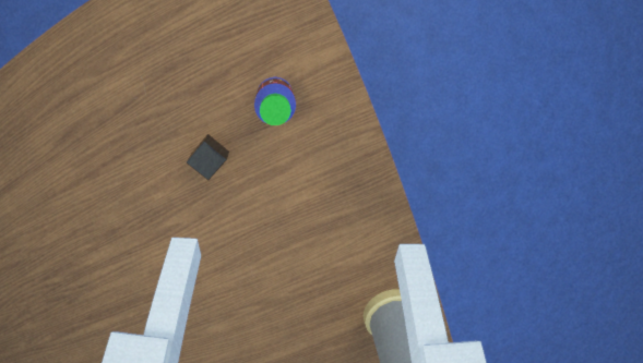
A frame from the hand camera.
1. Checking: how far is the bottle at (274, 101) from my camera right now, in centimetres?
38 cm
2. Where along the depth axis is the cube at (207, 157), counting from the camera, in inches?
18 in
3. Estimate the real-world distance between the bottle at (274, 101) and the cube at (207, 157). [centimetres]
12 cm
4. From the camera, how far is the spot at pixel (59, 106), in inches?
17 in
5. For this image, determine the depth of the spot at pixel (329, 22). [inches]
17 in
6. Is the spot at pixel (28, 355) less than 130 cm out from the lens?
yes
